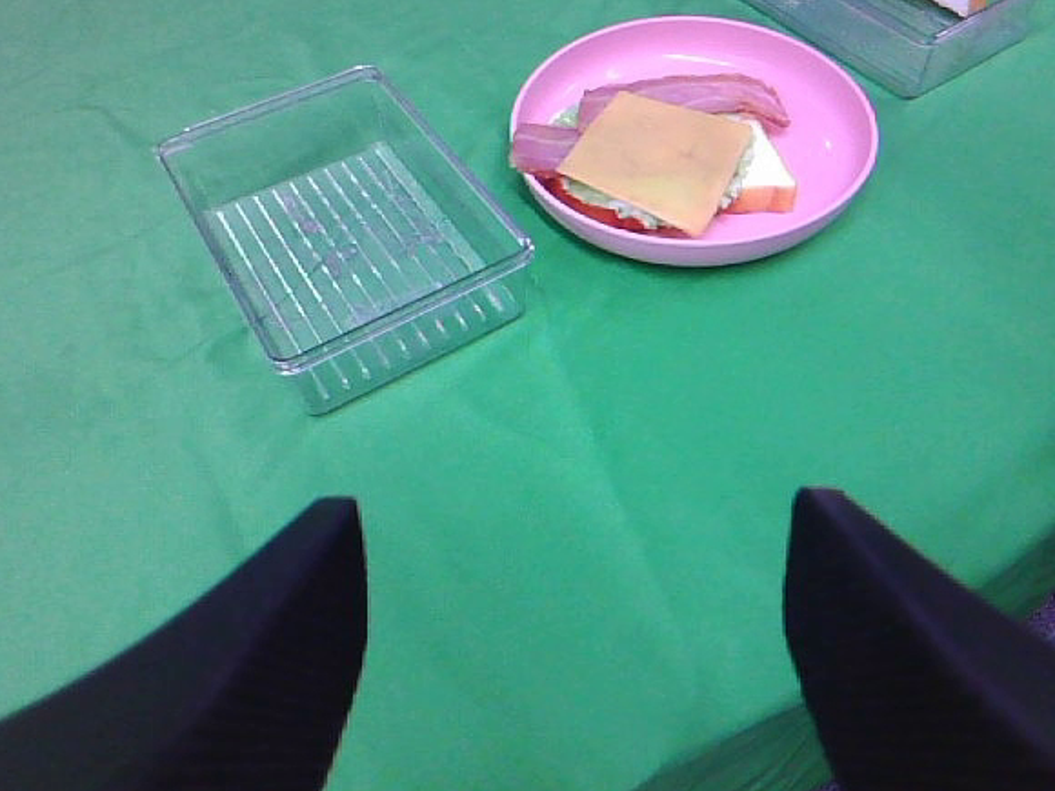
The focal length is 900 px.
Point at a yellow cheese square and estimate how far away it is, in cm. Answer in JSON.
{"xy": [666, 159], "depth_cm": 49.7}
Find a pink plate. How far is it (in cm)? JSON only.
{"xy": [826, 146], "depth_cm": 53.8}
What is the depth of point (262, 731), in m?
0.085
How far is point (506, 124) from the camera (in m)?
0.574
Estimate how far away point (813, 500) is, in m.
0.112
